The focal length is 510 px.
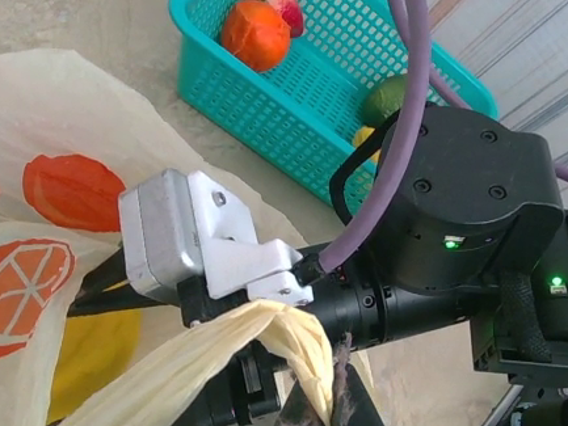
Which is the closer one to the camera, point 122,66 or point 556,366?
point 556,366

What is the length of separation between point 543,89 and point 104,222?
657mm

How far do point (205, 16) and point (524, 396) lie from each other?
52.6 cm

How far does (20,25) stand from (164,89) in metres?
0.131

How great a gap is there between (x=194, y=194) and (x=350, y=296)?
0.291 feet

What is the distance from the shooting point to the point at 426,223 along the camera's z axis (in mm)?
176

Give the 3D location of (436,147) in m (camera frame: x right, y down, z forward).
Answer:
(0.057, -0.025, 0.188)

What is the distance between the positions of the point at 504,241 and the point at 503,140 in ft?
0.128

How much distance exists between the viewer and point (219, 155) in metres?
0.504

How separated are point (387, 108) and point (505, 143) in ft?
1.391

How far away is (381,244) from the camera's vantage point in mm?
212

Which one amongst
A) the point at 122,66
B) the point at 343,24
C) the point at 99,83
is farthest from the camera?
the point at 343,24

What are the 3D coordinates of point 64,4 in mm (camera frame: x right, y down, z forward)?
(-206, -197, 492)

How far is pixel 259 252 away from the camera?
16.7 centimetres

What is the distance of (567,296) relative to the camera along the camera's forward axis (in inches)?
8.59

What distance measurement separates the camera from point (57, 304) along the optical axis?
0.751 ft

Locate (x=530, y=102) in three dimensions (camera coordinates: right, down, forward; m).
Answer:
(0.361, -0.161, 0.721)

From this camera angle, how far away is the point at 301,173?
1.698ft

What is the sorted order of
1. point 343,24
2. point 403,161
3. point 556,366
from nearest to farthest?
point 403,161
point 556,366
point 343,24

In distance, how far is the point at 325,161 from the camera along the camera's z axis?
18.76 inches

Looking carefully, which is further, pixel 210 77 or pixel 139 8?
pixel 139 8

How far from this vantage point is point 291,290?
16.1cm

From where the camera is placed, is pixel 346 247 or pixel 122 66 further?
pixel 122 66
